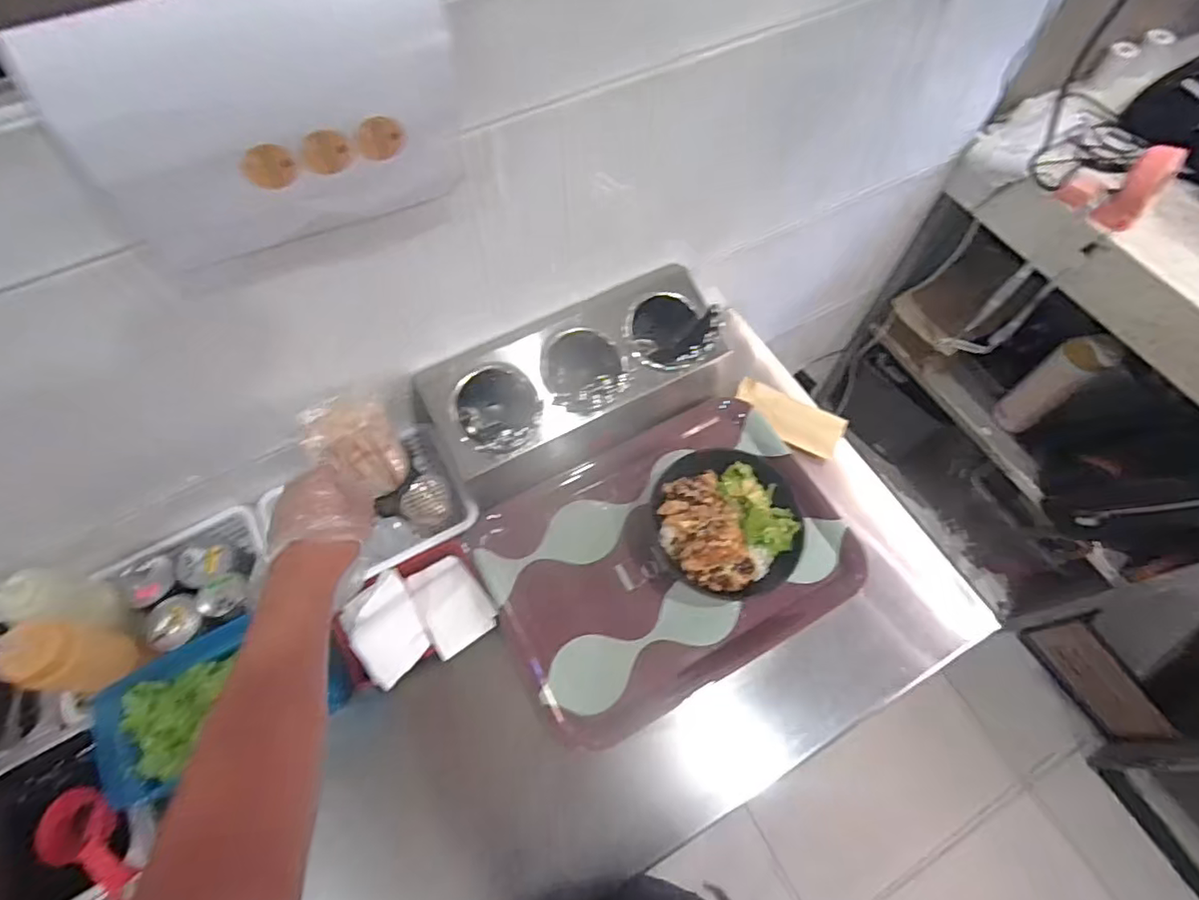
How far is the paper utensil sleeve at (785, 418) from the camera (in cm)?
86.2
